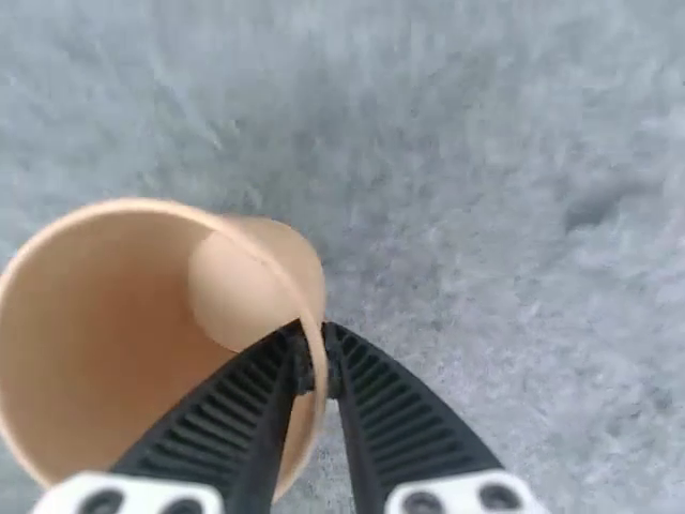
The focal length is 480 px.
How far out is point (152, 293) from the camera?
0.573 feet

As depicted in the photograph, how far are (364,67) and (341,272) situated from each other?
0.300 feet

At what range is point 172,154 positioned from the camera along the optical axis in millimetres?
201

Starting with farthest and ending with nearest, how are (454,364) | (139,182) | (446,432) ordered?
(454,364) → (139,182) → (446,432)

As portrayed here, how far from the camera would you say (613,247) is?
0.806 ft

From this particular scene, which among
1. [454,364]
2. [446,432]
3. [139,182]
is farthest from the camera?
[454,364]

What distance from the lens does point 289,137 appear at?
0.688 ft

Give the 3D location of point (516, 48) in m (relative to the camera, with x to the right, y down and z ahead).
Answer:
(0.077, -0.098, 0.228)

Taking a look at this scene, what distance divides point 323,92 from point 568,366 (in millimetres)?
180

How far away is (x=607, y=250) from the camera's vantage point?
24.5cm

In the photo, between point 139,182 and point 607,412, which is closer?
point 139,182

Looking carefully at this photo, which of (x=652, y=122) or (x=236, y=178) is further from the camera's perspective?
(x=652, y=122)

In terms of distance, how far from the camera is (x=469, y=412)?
238mm

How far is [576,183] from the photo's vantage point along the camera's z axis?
239 millimetres

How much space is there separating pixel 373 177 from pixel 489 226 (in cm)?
6.2

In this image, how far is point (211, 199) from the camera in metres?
0.205

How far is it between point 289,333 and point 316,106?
0.121 meters

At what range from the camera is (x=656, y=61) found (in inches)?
9.54

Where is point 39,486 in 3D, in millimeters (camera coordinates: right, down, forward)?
(-131, 95, 200)

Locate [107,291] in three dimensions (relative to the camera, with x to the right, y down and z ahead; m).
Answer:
(-0.078, 0.011, 0.155)

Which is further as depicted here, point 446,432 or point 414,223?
point 414,223

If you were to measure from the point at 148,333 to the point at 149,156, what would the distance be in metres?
0.074

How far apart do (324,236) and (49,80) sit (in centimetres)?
12.5
